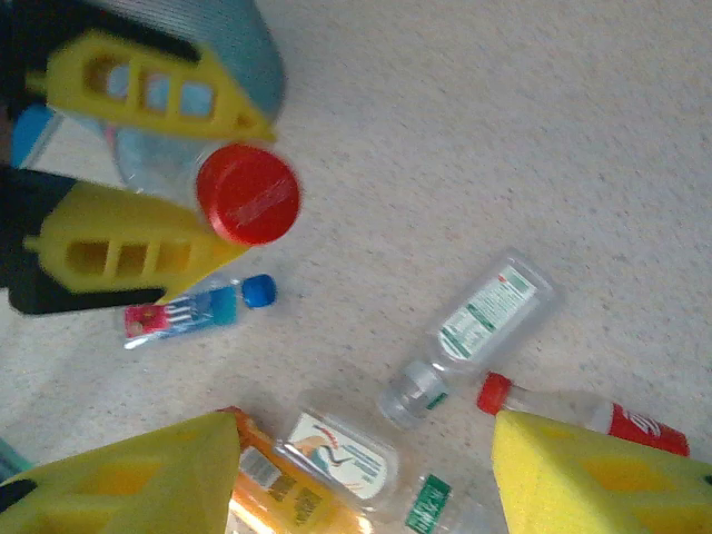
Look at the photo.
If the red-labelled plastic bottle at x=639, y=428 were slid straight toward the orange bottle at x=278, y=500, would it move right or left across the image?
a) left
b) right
a
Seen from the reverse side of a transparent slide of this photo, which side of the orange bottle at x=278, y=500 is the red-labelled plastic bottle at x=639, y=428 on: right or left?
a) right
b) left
b
